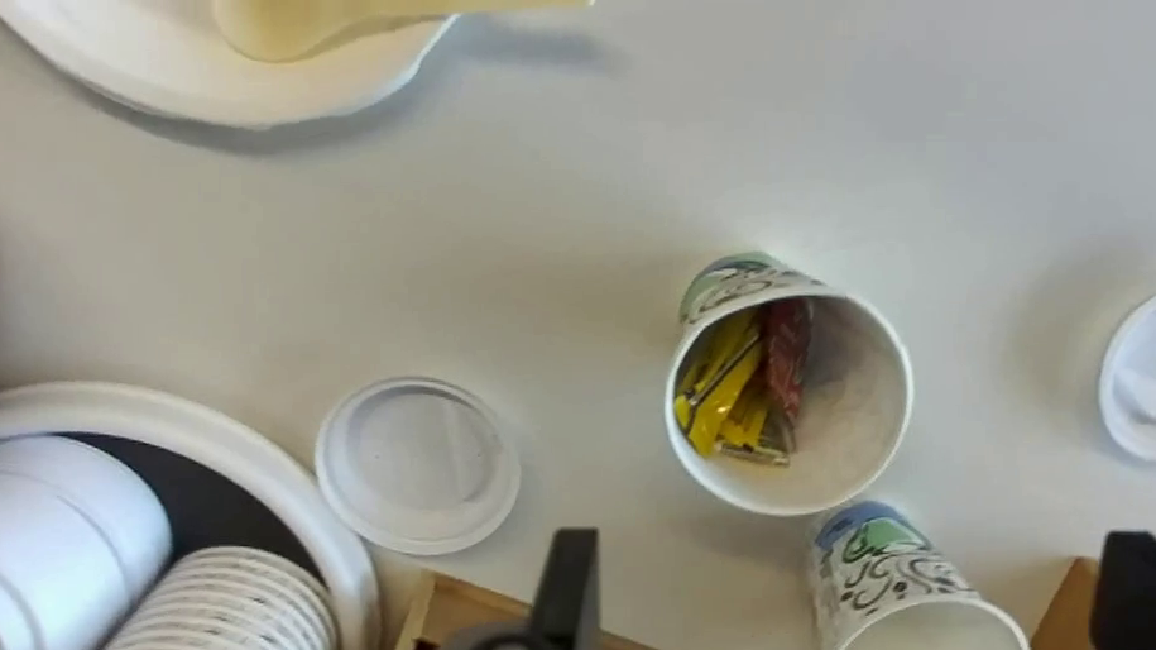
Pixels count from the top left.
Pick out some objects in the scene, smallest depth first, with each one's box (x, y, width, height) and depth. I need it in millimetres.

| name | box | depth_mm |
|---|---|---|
| white paper cup | [663, 253, 250, 263] | 369 |
| red packet | [763, 297, 49, 128] | 377 |
| white plastic lid | [315, 378, 207, 177] | 443 |

